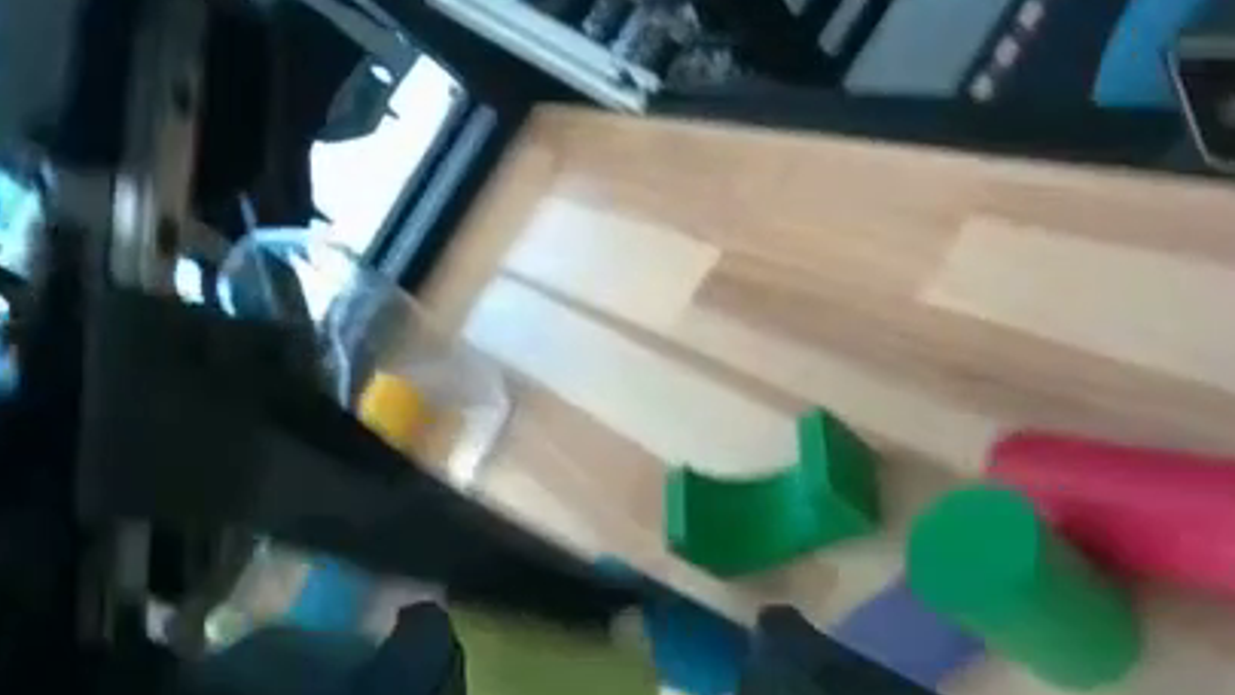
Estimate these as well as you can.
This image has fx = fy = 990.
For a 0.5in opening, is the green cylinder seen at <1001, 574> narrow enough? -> no
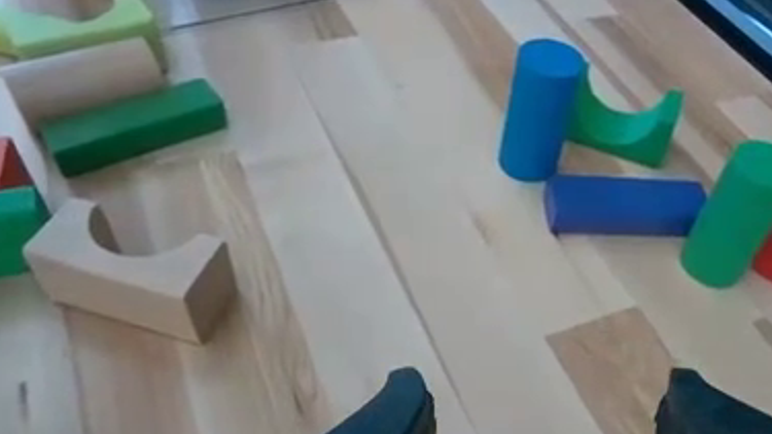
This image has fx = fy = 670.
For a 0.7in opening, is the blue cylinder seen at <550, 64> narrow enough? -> no
